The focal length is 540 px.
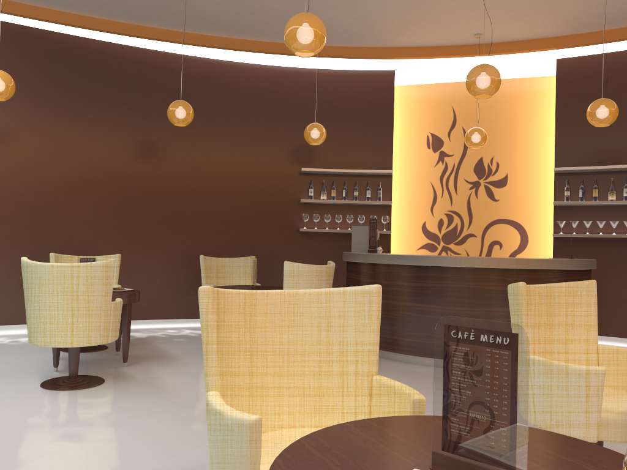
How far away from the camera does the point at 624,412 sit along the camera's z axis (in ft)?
7.84

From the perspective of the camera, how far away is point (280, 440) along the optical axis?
1.93 m

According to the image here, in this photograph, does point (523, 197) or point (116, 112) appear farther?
point (523, 197)

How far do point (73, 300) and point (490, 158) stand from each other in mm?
6425

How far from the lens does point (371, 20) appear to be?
678 centimetres

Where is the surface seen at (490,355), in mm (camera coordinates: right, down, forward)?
(367, 251, 1127)

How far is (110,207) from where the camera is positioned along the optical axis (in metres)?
7.19

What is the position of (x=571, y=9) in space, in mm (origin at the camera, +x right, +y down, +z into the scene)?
(3005, -2627, 6322)

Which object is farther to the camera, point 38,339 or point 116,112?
point 116,112

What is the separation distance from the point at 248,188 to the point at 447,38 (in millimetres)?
3418

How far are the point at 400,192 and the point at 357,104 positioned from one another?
5.26ft

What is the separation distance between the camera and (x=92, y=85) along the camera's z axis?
7.10 meters

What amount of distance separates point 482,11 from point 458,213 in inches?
121

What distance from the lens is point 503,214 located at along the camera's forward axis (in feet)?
27.1

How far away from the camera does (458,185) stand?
846 centimetres

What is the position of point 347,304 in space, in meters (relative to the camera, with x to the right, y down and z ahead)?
(0.13, 0.27, 2.14)

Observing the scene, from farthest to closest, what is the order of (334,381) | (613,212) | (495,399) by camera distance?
1. (613,212)
2. (334,381)
3. (495,399)

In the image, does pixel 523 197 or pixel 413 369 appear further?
pixel 523 197

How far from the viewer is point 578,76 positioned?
726 centimetres

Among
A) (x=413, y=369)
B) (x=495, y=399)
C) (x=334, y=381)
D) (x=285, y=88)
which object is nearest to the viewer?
(x=495, y=399)

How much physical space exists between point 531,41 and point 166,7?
4737mm

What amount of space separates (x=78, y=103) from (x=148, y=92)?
0.91m

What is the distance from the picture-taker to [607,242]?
7037mm
